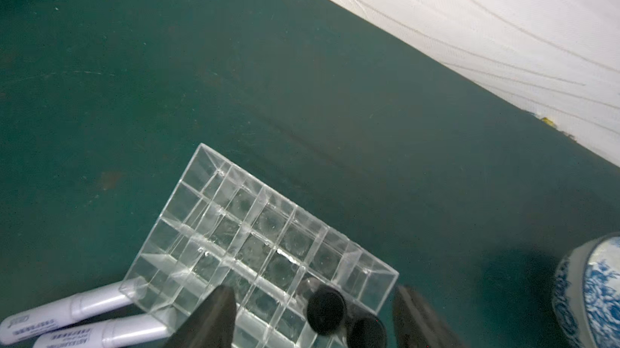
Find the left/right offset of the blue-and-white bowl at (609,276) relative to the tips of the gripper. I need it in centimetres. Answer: Around 26.5 cm to the right.
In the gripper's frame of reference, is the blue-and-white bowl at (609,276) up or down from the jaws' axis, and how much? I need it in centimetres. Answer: Move the gripper 10.1 cm down.
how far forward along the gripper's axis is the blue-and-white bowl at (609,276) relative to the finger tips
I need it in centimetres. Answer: Around 9.6 cm forward.
